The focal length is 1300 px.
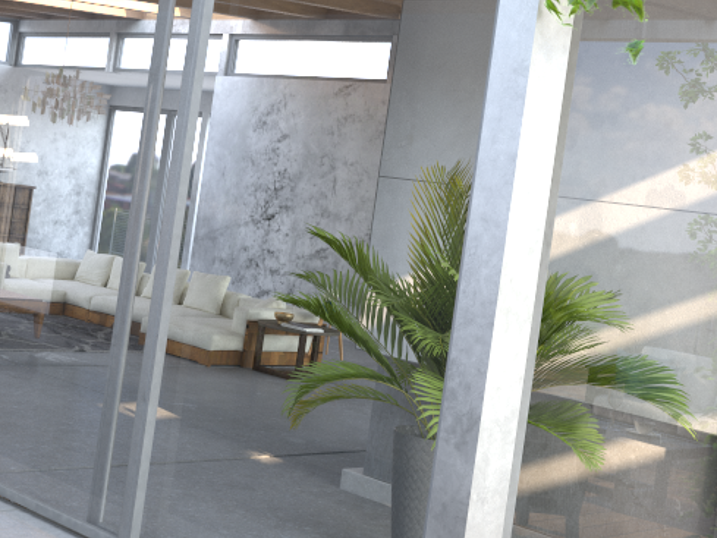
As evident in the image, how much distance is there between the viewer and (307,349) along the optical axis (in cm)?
479

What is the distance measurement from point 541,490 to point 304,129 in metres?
1.55

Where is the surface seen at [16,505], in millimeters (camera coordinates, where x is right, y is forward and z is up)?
(-1518, 5754, -1049)

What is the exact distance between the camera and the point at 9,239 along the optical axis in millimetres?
5957

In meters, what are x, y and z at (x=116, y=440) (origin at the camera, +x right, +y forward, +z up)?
(-1.00, 5.35, -0.71)

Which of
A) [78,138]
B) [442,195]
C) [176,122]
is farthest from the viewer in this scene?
[78,138]

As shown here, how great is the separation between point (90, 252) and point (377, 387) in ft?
5.37

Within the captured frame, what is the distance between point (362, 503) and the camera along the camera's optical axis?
4577 millimetres

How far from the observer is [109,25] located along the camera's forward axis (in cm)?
556

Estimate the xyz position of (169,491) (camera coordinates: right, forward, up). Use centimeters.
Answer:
(-76, 524, -89)

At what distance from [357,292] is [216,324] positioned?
2.43 ft

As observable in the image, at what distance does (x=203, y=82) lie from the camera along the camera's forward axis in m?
5.26

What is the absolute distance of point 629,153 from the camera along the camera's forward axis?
15.5ft

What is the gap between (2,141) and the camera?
6051 millimetres

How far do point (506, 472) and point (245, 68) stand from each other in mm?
1895

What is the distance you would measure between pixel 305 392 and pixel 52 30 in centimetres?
223

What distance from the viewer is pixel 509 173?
163 inches

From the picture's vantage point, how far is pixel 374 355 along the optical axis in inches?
180

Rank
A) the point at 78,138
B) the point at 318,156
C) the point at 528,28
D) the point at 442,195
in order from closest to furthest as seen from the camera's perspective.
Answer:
the point at 528,28, the point at 442,195, the point at 318,156, the point at 78,138

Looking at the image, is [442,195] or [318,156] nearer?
[442,195]

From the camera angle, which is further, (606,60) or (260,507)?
(260,507)

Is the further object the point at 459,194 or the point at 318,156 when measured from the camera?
the point at 318,156

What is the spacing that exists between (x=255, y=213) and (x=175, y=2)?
0.99 meters
